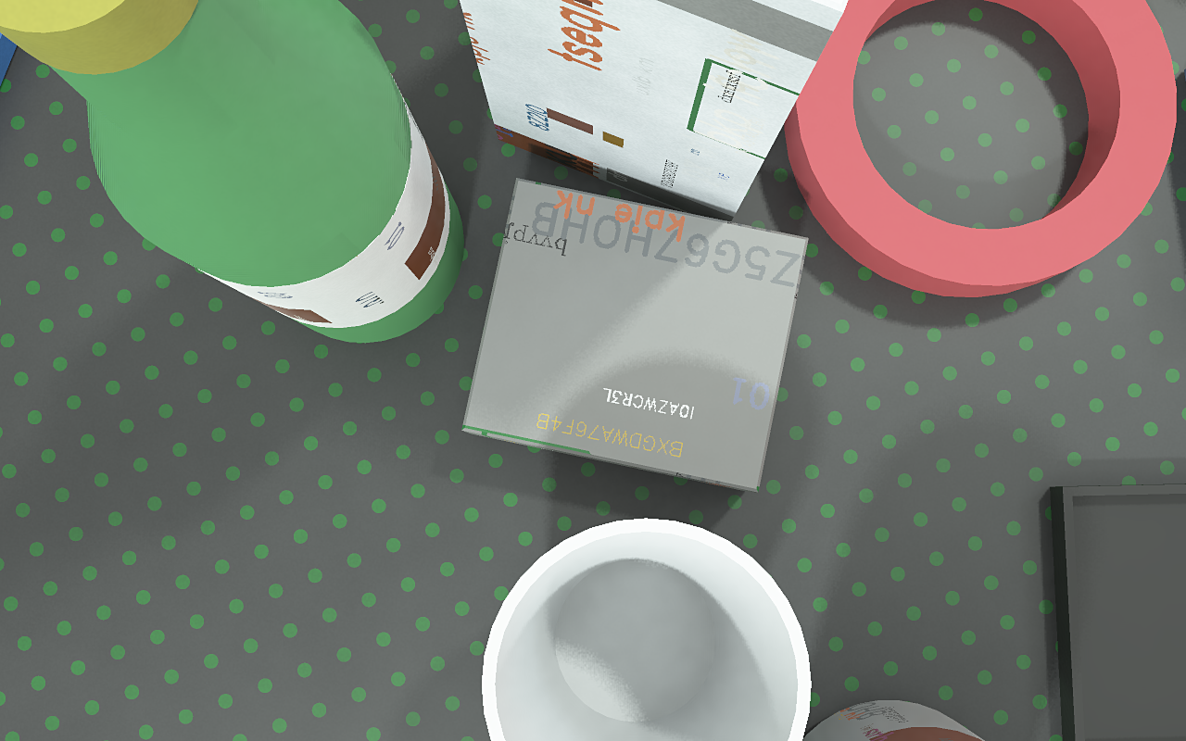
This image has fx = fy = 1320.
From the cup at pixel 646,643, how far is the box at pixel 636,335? Around 91 millimeters, point to point.
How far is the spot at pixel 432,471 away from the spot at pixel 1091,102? Estimated: 226 millimeters.
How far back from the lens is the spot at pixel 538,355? Its depth is about 362 millimeters.
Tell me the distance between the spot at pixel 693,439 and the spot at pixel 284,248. About 145 millimeters apart.
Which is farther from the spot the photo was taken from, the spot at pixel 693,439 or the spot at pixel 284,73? The spot at pixel 693,439 is the more distant one.
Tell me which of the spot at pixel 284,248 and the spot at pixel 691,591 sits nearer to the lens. The spot at pixel 284,248, I think.
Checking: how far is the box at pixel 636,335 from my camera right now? I'd estimate 362 millimeters.
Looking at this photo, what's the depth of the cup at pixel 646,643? Roughly 382 millimeters.
